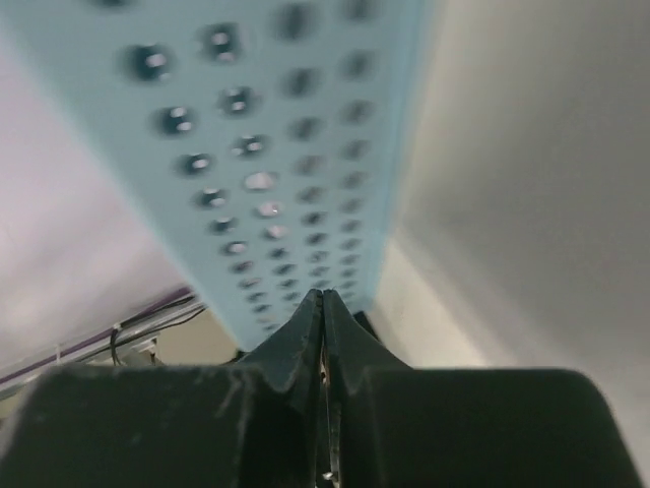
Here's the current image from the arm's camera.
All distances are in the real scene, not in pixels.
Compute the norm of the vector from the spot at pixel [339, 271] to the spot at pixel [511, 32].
~125 mm
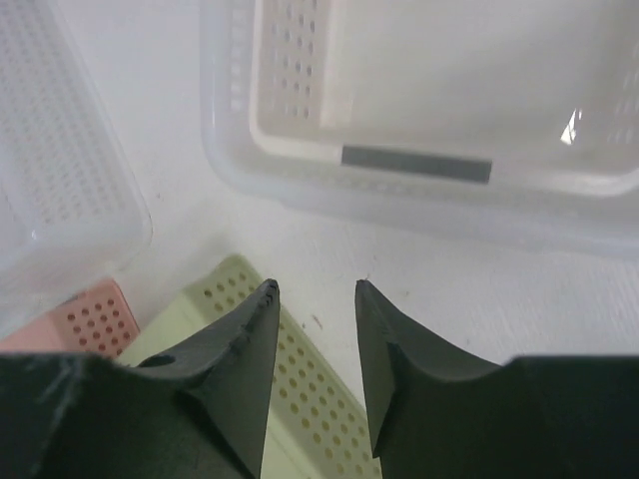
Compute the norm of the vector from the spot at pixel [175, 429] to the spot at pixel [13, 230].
~413 mm
